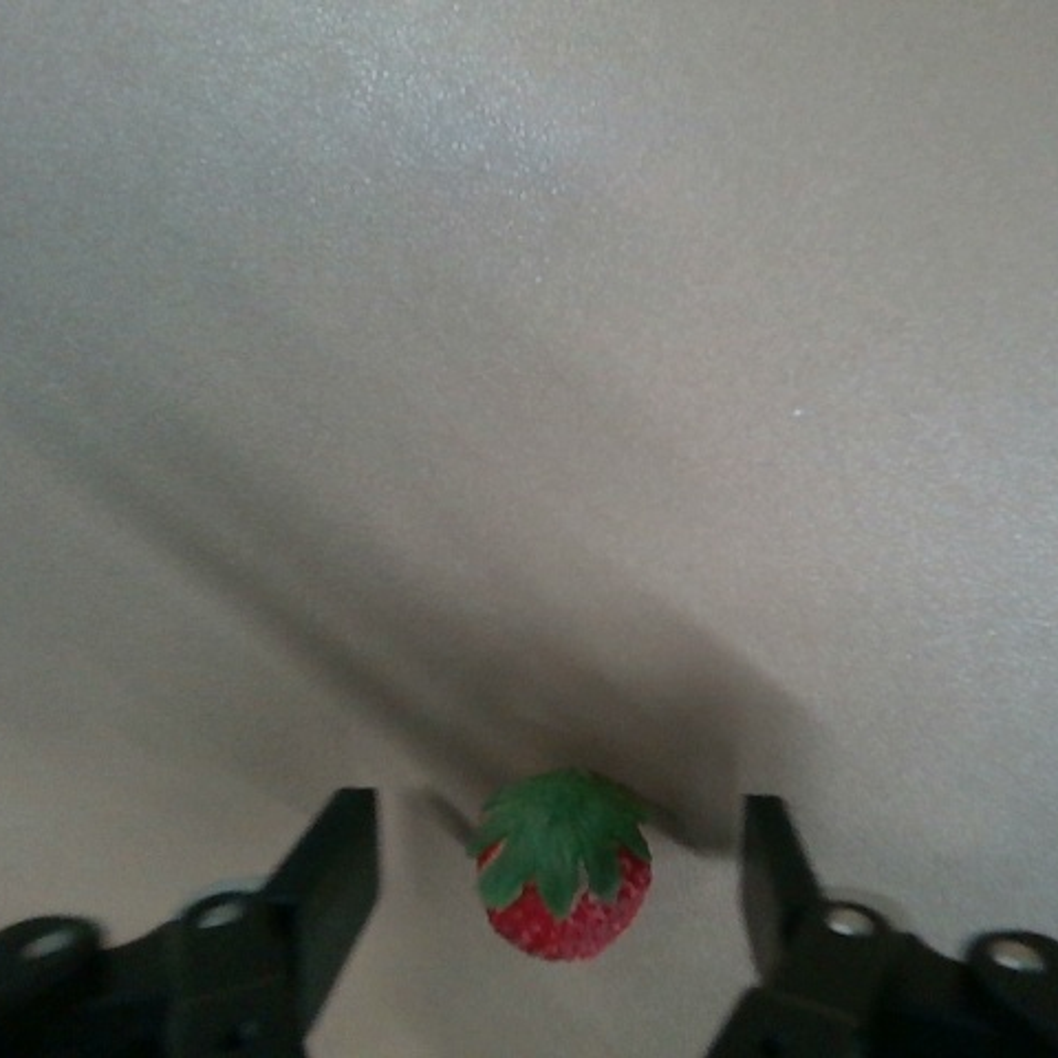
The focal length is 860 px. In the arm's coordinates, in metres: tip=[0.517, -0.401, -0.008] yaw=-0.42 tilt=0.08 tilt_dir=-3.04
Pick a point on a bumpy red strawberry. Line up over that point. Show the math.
Bumpy red strawberry: at (560, 865)
Going straight down, the gripper lands at: (559, 861)
Error right in the image ≈ 0.002 m
Error up in the image ≈ 0.010 m
Image right, in the arm's axes = (cos(yaw), sin(yaw)) = (cos(-0.42), sin(-0.42)) = (0.913, -0.408)
Image up, in the arm's axes = (-sin(yaw), cos(yaw)) = (0.408, 0.913)
Move = error right * image right + error up * image up = 0.002 * (0.913, -0.408) + 0.010 * (0.408, 0.913) = (0.006, 0.008) m
Target = tip + move = (0.517, -0.401) + (0.006, 0.008) = (0.523, -0.393) m
Distance to move = sqrt(0.006^2 + 0.008^2) = 0.010 m
Already lined up (within 0.02 m)? 0.010 < 0.02, so yes
